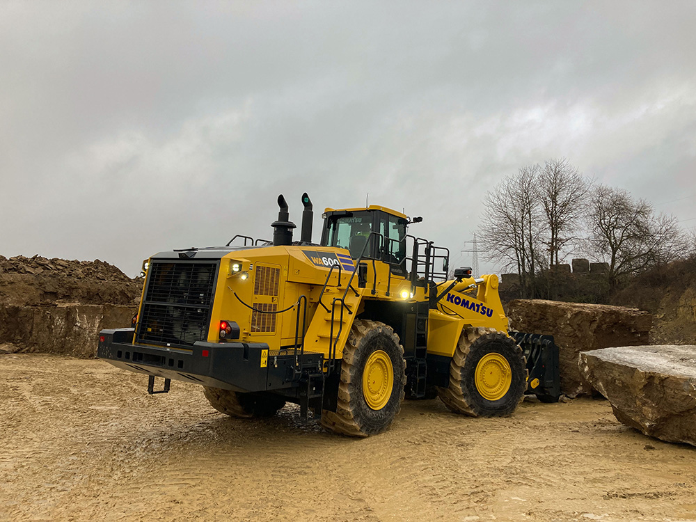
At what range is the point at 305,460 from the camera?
5.67m

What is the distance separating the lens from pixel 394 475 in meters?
5.16

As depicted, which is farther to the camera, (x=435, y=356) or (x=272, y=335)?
(x=435, y=356)

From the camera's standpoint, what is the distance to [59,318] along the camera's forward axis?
15.1 metres

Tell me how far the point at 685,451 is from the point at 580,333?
4.52 m

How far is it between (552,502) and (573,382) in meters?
6.21

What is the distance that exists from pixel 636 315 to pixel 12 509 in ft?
34.5

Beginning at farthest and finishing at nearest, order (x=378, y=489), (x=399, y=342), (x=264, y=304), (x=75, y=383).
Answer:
(x=75, y=383)
(x=399, y=342)
(x=264, y=304)
(x=378, y=489)

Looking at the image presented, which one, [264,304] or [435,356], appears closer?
[264,304]

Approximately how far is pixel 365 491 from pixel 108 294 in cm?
1887

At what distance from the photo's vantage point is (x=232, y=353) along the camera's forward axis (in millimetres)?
5082

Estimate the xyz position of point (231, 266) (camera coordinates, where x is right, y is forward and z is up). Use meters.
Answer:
(-1.25, 5.50, -0.06)

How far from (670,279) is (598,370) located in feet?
69.1

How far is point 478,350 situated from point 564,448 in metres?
2.29

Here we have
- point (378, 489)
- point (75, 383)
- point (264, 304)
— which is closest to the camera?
point (378, 489)

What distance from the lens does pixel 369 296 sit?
22.6 feet

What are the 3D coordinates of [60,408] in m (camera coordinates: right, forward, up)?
(-4.66, 8.33, -2.39)

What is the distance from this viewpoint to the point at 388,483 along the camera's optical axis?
4.97 m

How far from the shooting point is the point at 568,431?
691 cm

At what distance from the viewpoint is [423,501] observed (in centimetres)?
450

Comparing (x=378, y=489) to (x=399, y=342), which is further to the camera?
(x=399, y=342)

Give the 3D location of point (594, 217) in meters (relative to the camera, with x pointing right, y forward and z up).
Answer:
(13.15, 27.33, 2.32)

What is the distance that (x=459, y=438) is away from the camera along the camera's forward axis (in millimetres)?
6590
